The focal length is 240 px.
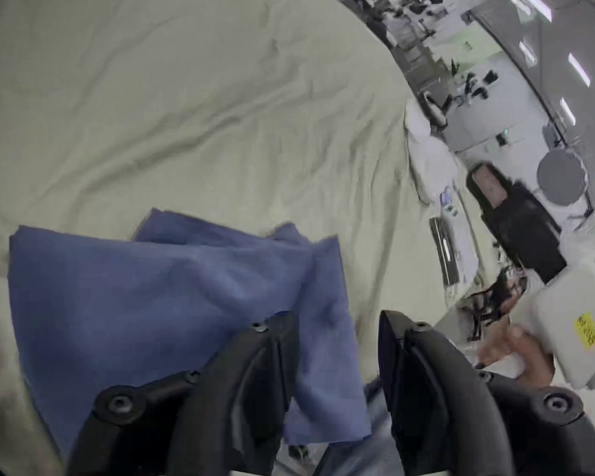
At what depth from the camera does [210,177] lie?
0.651 ft

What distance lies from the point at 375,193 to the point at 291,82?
0.698ft

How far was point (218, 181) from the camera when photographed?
7.99 inches

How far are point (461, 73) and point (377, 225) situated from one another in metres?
4.32

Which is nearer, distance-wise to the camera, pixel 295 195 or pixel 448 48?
pixel 295 195

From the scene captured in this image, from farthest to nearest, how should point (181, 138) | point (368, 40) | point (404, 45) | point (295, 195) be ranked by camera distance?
point (404, 45) > point (368, 40) > point (295, 195) > point (181, 138)

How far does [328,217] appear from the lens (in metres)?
0.28

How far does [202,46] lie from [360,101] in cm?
32.5

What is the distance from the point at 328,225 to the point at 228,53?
0.25 m

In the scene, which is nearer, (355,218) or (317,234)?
(317,234)

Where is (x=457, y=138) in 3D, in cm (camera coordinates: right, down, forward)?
(302.7, -185.5, 363.8)

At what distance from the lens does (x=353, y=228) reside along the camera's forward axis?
30.7cm

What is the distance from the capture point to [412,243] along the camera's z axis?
39.4cm

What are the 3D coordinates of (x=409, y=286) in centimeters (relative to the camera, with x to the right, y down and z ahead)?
(17.5, 8.1, 35.4)

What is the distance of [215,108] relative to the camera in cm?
21.2

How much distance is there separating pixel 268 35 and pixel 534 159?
19.959 ft

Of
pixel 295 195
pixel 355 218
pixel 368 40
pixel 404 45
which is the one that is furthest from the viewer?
pixel 404 45

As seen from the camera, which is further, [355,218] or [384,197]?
[384,197]

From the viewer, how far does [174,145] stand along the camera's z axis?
0.18 meters

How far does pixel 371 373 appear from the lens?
0.25 m

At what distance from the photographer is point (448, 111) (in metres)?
3.16

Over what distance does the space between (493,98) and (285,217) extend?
4938 millimetres

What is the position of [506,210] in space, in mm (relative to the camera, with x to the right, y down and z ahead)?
(175, -18, 151)
